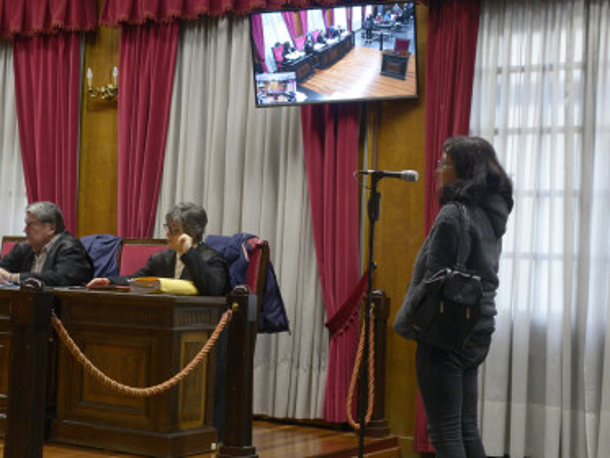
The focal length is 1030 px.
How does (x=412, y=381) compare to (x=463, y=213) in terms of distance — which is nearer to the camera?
(x=463, y=213)

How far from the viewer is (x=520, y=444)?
5370 millimetres

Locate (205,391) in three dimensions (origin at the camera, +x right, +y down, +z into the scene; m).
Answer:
(-0.48, 0.78, 4.87)

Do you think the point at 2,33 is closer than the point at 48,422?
No

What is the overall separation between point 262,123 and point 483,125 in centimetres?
142

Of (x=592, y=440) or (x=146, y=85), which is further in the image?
(x=146, y=85)

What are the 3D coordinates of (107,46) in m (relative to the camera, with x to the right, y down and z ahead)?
(-1.37, -1.26, 7.07)

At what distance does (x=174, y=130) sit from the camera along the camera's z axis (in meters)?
6.69

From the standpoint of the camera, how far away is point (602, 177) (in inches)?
213

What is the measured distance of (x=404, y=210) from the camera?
5.92 meters

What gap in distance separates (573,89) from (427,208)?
983 millimetres

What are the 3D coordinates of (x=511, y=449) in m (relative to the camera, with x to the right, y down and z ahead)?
(1.07, 1.15, 5.39)

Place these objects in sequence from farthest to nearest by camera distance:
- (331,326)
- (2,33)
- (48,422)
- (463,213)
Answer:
(2,33), (331,326), (48,422), (463,213)

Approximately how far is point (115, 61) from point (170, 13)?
0.65 metres

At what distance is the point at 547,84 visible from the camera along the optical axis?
559cm

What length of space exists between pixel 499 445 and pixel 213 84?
2.86 metres

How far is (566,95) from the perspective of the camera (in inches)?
217

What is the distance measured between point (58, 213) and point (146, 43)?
1.63 m

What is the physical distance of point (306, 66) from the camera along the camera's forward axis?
19.7 ft

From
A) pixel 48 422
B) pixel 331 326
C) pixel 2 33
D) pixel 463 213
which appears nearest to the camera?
pixel 463 213

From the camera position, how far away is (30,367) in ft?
11.3

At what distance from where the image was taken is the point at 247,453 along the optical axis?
4.57 m

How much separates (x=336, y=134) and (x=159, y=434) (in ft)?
7.45
